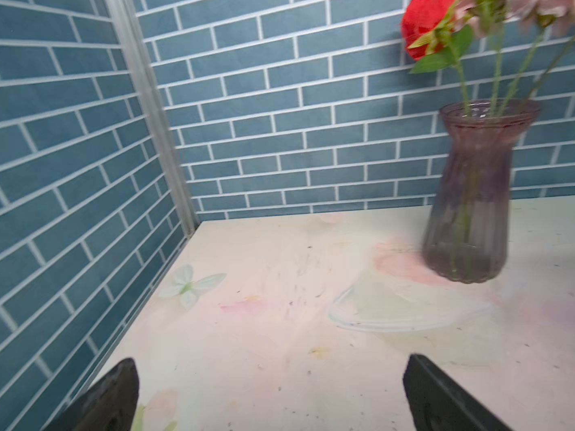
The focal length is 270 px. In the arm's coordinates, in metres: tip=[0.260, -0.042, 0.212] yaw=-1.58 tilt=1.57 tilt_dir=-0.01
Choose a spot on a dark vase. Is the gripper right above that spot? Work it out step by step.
Dark vase: pixel (466, 234)
Where the gripper would land: below the picture
Error right in the picture ≈ 0.244 m
Error up in the picture ≈ 0.244 m
Picture right, in the arm's axes = (cos(yaw), sin(yaw)) = (cos(-1.58), sin(-1.58)) = (-0.009, -1.000)
Picture up, in the arm's axes = (-sin(yaw), cos(yaw)) = (1.000, -0.009)
Move = error right × picture right + error up × picture up = 0.244 × (-0.009, -1.000) + 0.244 × (1.000, -0.009) = (0.242, -0.246) m
Target = tip + move = (0.260, -0.042) + (0.242, -0.246) = (0.502, -0.288) m
Length of the move = √(0.242² + (-0.246)²) = 0.345 m
Lined up (within 0.02 m)? 0.345 ≥ 0.02, so no
